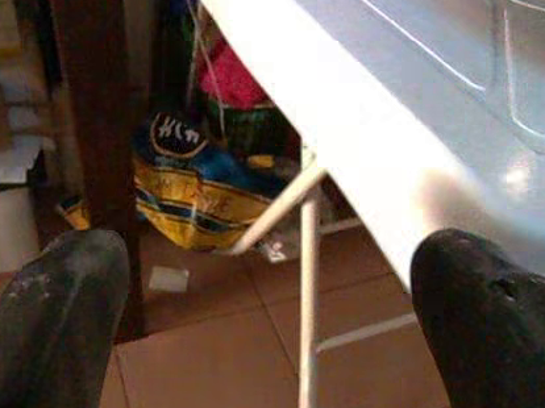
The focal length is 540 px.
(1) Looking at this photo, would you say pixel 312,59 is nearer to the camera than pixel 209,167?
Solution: Yes
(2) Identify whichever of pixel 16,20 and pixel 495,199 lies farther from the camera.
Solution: Pixel 16,20
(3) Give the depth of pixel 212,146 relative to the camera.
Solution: 0.899 m
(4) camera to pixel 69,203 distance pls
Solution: 0.935 m
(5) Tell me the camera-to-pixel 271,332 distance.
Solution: 0.910 m
